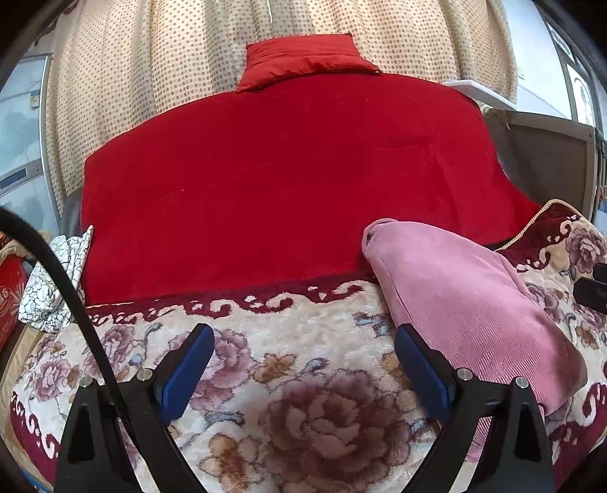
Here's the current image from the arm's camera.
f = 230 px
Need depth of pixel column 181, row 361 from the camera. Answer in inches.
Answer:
3.2 inches
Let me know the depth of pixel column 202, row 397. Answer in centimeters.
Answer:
22.2 centimeters
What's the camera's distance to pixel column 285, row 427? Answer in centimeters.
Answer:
18.5 centimeters
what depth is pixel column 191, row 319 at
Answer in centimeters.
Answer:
34.5 centimeters
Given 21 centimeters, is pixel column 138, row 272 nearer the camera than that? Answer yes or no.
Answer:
no
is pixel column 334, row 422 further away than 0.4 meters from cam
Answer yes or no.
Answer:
no
